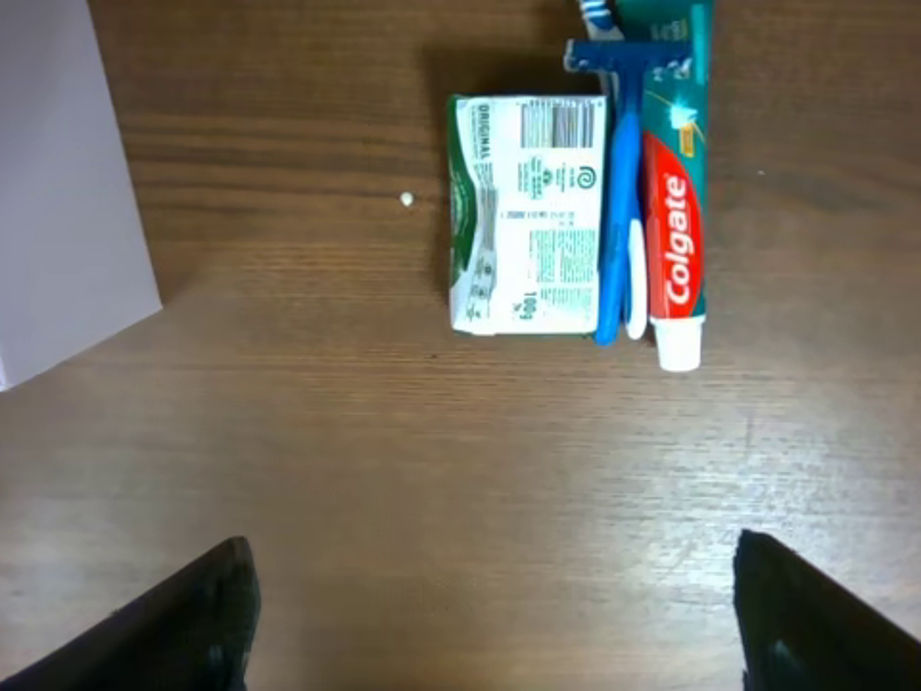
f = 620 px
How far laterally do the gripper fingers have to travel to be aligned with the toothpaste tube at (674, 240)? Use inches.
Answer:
Roughly 2.8 in right for the toothpaste tube at (674, 240).
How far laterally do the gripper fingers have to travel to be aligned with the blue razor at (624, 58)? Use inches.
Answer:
Roughly 1.9 in right for the blue razor at (624, 58).
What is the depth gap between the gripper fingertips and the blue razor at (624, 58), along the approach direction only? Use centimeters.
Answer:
It's 16.1 cm.
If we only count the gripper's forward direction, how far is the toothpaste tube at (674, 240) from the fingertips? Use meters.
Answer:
0.158 m from the fingertips.
